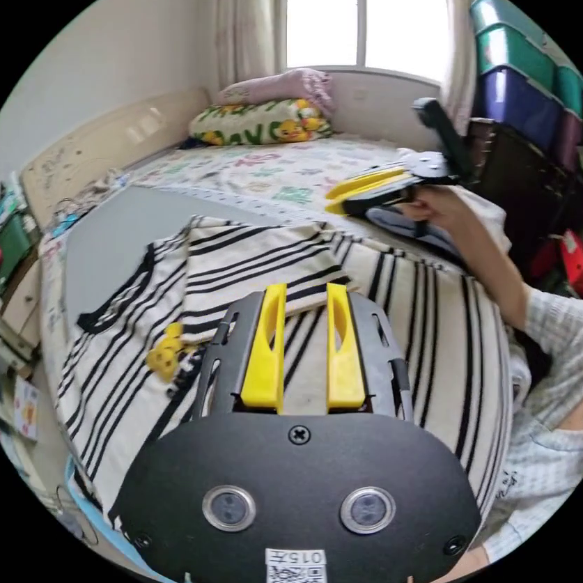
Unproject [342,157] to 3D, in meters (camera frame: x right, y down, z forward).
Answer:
(0.280, -0.760, 0.923)

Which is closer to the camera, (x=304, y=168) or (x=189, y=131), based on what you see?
(x=304, y=168)

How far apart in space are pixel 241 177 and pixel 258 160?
28.3cm

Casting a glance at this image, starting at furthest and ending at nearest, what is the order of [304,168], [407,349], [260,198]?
[304,168]
[260,198]
[407,349]

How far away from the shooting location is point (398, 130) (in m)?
1.32

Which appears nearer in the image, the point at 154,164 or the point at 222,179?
the point at 222,179

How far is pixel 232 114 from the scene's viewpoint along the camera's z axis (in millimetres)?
1279

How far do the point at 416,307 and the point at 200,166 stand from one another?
136.5cm

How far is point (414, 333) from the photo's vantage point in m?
0.27

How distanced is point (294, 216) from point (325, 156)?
0.72 m

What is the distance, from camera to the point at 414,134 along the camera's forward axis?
126.3 centimetres

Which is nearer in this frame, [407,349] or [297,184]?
[407,349]

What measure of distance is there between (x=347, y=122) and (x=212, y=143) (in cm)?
138.8

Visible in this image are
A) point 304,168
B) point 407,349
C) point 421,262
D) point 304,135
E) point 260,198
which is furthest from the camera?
point 304,135

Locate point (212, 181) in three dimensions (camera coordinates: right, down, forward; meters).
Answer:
(-0.367, -0.495, 0.769)

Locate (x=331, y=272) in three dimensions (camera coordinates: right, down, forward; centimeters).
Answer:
(7.1, -3.4, 34.4)

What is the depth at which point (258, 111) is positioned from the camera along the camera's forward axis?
1168 millimetres

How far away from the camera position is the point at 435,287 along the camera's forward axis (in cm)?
32.4

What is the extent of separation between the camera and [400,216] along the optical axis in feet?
1.24

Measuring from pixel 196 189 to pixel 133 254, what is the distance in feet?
1.40

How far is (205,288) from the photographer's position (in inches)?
13.67

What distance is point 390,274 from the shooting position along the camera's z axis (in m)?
0.35

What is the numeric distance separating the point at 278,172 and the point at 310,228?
547 millimetres
